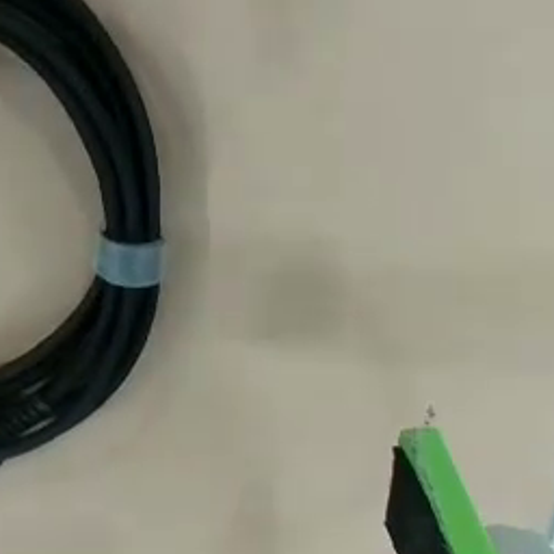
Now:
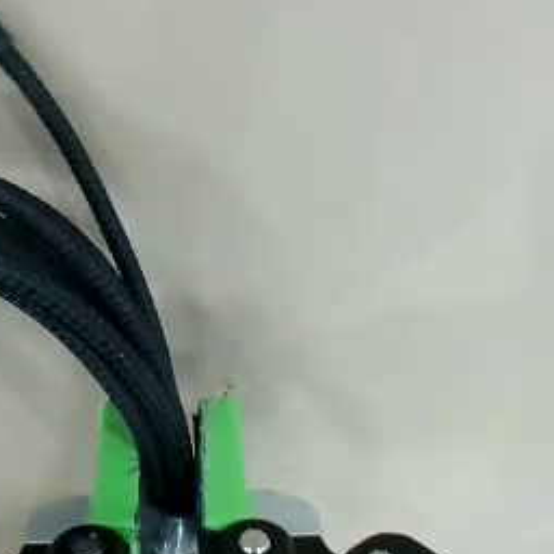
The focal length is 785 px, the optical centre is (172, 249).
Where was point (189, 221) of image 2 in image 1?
[157, 64]
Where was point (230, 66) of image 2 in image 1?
out of view
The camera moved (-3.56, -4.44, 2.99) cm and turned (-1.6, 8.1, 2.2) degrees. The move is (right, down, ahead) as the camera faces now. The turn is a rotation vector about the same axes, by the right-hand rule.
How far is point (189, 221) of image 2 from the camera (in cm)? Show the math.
Match in image 1: (157, 64)
Lens distortion: small
Corrected for the turn = (157, 64) rotated by (1.6, -8.1, -2.2) degrees = (37, 41)
Disparity in y = 41 - 221 = -180 px
Pixels from centre = 41 - 249 = -208 px
Depth = (focal length * move down - pixels from centre * move ahead) / disparity = (785 * (-4.44) - (-208) * 2.99) / (-180) = (-3485.4 - (-621.92)) / (-180) = -2863.48 / (-180) = 15.9 cm
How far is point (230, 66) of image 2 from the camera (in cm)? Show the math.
Match in image 1: out of view, so can't triangulate
Estimated depth ~ 14.7 cm
